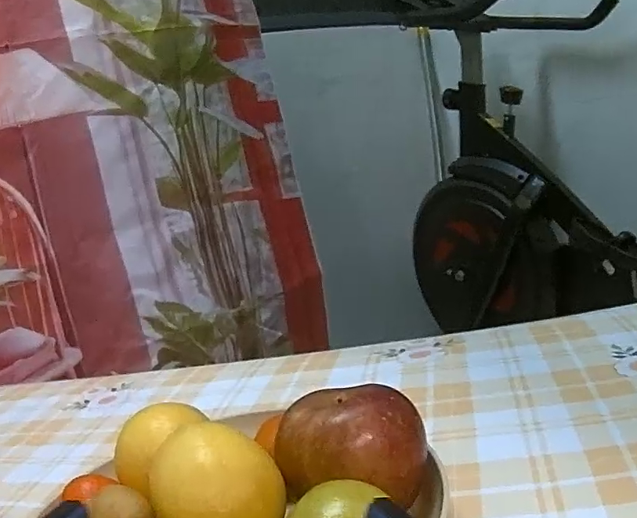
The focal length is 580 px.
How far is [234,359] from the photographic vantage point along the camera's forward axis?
39.49 inches

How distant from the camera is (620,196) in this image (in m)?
1.27

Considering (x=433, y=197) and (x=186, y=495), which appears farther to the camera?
(x=433, y=197)

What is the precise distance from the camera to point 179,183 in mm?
950

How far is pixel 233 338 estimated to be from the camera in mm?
1014

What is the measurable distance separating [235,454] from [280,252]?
2.854ft

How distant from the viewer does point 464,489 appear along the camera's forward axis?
0.25 m

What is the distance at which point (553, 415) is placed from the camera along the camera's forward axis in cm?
30.3

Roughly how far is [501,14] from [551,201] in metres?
0.60

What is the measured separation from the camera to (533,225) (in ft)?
3.94

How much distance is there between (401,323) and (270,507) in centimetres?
146.8

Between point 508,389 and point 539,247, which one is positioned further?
point 539,247

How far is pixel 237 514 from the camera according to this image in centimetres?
20.0

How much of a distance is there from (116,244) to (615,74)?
1.14m

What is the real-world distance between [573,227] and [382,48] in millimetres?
909

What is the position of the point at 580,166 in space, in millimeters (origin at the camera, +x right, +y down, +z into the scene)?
(659, -253, 1356)

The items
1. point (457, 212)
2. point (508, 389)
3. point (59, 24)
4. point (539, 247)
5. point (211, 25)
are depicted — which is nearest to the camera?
point (508, 389)

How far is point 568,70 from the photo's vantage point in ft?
4.29

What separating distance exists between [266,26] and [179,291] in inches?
35.66

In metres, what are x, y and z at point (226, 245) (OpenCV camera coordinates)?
(-0.159, -0.024, 1.006)

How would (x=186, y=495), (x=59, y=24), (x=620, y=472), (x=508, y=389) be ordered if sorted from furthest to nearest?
(x=59, y=24)
(x=508, y=389)
(x=620, y=472)
(x=186, y=495)

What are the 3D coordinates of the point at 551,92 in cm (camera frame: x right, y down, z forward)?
(59.9, -44.3, 137.7)

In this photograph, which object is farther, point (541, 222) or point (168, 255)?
point (541, 222)
